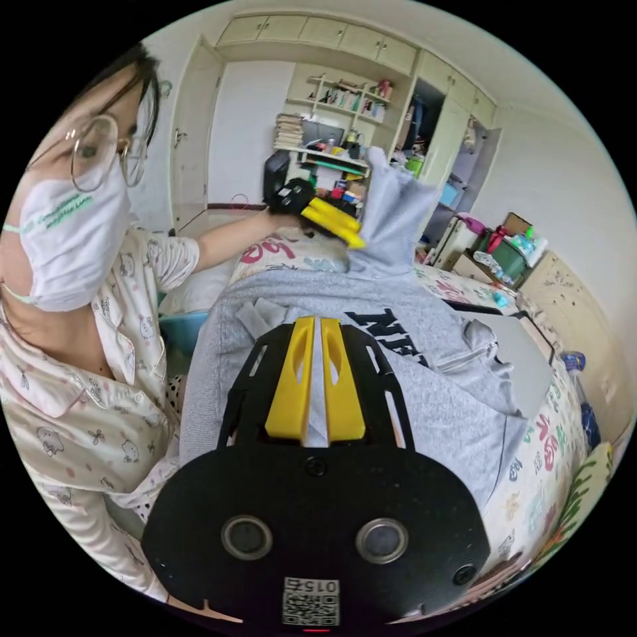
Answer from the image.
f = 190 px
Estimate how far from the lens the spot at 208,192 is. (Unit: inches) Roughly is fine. Approx. 97 inches
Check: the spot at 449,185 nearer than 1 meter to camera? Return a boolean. False
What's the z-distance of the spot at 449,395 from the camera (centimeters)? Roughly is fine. Approx. 35 centimeters
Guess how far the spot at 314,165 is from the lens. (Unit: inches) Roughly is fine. Approx. 84 inches
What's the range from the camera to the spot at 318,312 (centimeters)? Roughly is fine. Approx. 46 centimeters
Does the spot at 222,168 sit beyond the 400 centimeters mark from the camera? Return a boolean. False
